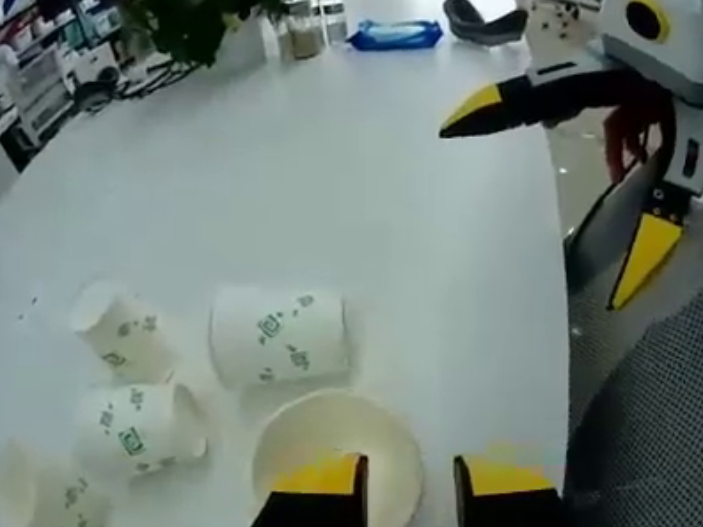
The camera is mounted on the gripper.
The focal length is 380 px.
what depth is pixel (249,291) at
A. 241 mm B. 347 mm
A
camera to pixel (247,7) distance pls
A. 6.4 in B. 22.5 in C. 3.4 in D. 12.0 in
B
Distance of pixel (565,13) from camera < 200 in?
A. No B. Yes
B
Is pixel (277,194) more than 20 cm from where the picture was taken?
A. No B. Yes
B
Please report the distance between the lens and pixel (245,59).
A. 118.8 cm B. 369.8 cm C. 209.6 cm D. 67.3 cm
D
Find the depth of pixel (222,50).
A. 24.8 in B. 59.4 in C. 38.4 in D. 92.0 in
A
